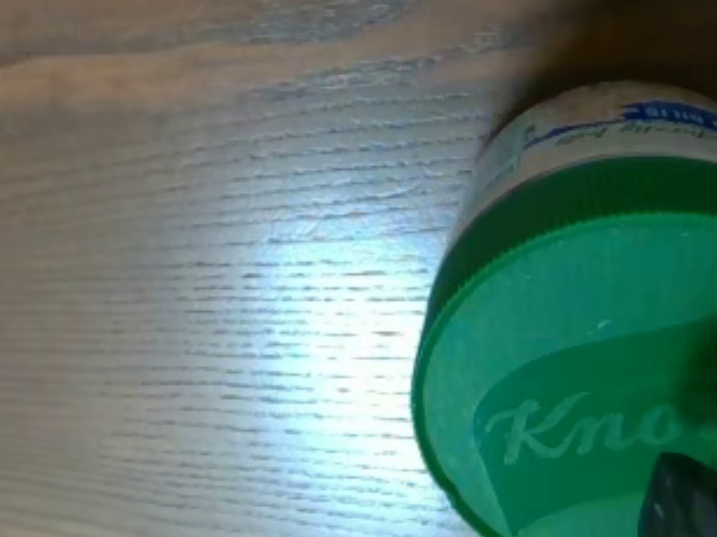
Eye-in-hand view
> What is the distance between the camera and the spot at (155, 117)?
0.205 metres
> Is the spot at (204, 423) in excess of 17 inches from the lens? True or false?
False
